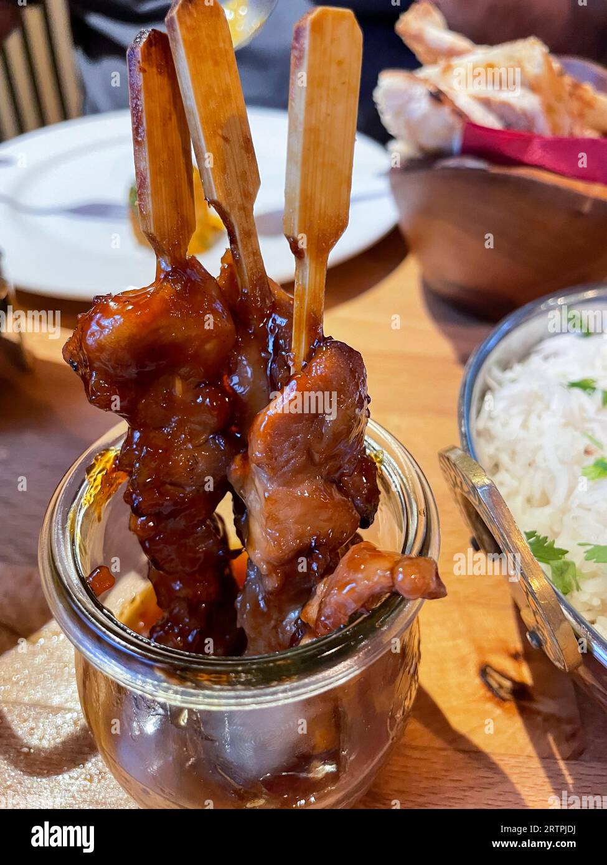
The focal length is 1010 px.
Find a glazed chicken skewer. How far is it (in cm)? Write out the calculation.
Location: (328, 432)
Opposite edges: (289, 643), (332, 12)
Size in the image = √((332 - 289)² + (643 - 12)²) = 632 px
Real size ≈ 12.0 cm
Depth = focal length × real size / size in the image = 1010 × 12.0 / 632 = 19.2 cm
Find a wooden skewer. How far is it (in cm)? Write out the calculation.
Location: (320, 157)
Opposite edges: (297, 370), (328, 7)
Size in the image = √((328 - 297)² + (370 - 7)²) = 364 px
Real size ≈ 6.4 cm
Depth = focal length × real size / size in the image = 1010 × 6.4 / 364 = 17.8 cm
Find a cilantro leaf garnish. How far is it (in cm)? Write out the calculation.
Location: (554, 561)
Opposite edges: (531, 532), (575, 588)
Size in the image = √((575 - 531)² + (588 - 532)²) = 71 px
Real size ≈ 2.0 cm
Depth = focal length × real size / size in the image = 1010 × 2.0 / 71 = 28.5 cm
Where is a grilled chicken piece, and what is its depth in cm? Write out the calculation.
Location: (170, 439)
Opposite edges: (150, 286), (202, 649)
Size in the image = √((202 - 150)² + (649 - 286)²) = 367 px
Real size ≈ 7.5 cm
Depth = focal length × real size / size in the image = 1010 × 7.5 / 367 = 20.6 cm
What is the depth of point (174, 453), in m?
0.206
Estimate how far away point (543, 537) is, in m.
0.294
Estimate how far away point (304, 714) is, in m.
0.202
